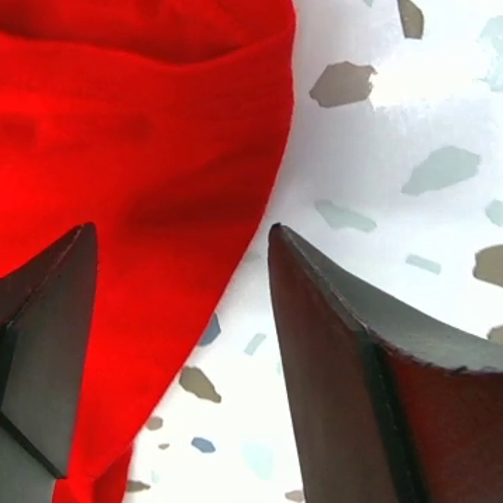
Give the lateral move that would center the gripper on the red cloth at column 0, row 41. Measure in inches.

1.8 in left

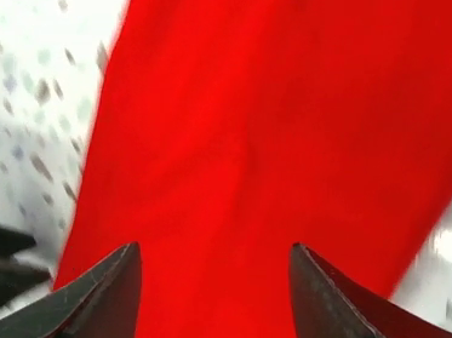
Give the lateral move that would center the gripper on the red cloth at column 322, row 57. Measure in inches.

2.0 in right

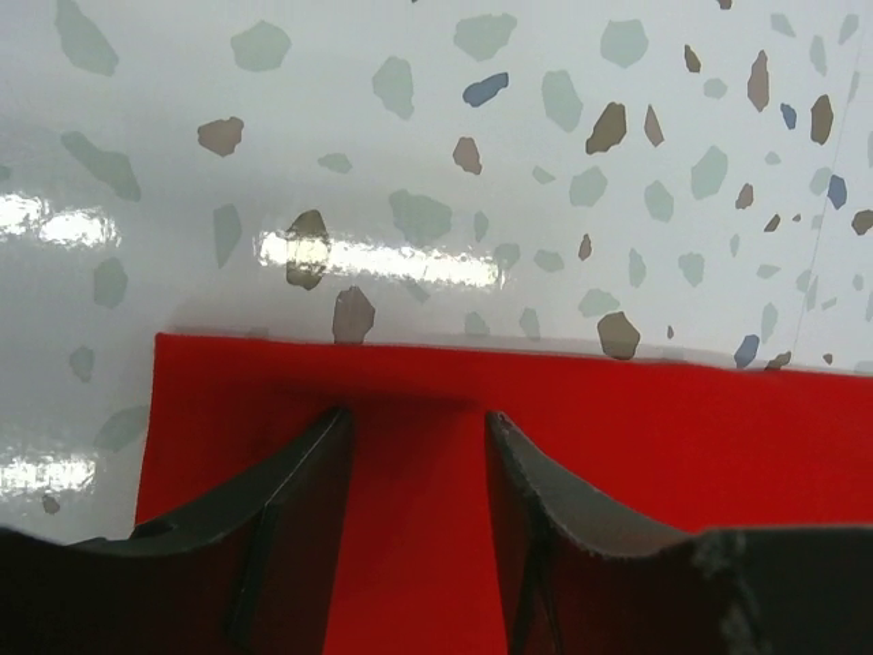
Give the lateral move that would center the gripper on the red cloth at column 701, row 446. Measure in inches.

4.3 in right

